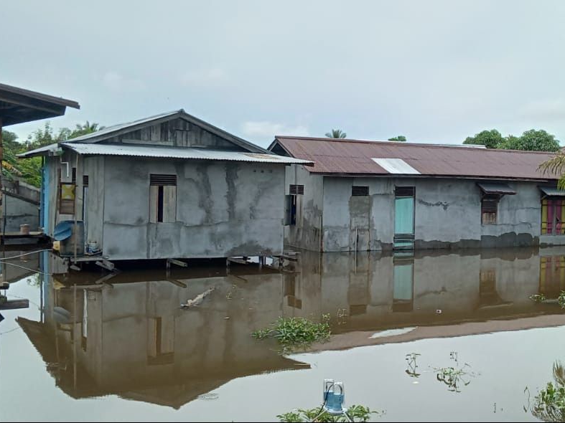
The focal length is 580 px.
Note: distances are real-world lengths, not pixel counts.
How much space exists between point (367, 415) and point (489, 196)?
57.7 ft

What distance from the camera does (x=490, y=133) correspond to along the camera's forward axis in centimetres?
3967

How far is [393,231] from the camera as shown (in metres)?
20.1

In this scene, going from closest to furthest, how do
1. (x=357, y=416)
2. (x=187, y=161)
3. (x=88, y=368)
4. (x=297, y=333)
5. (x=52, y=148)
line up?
(x=357, y=416), (x=88, y=368), (x=297, y=333), (x=187, y=161), (x=52, y=148)

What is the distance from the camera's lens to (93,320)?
9.62 m

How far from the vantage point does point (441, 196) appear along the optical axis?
20.8 meters

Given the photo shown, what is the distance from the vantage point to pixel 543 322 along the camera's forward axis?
9.87 meters

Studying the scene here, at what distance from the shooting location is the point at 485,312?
10.6 meters

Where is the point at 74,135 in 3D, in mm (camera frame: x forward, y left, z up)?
(32517, 11456, 4180)

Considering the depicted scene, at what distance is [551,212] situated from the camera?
22944 millimetres

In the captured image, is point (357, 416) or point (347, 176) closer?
point (357, 416)

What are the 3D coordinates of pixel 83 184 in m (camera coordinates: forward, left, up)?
(15.23, 5.13, 0.70)

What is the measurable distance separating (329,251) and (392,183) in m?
3.35

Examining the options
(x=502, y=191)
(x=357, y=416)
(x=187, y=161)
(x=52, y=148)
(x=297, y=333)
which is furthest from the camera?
(x=502, y=191)

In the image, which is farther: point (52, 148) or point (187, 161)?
point (52, 148)

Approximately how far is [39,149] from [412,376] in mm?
15907

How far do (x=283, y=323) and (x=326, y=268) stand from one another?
7118 mm

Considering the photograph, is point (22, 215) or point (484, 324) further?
point (22, 215)

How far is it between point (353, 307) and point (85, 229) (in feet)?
24.1

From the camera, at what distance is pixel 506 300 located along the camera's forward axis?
1185cm

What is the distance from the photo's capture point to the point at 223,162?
15.0 metres

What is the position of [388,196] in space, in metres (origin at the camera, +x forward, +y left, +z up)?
(19.96, -3.71, 0.51)

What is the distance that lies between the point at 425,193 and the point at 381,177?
2.02 meters
